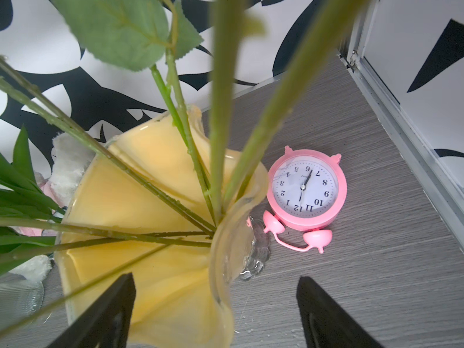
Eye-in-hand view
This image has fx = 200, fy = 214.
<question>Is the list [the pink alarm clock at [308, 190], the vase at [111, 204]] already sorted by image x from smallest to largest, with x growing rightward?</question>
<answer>no</answer>
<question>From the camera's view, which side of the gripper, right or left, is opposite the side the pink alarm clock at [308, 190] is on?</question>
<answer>left</answer>
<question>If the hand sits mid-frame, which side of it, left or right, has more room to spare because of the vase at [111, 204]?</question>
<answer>right</answer>
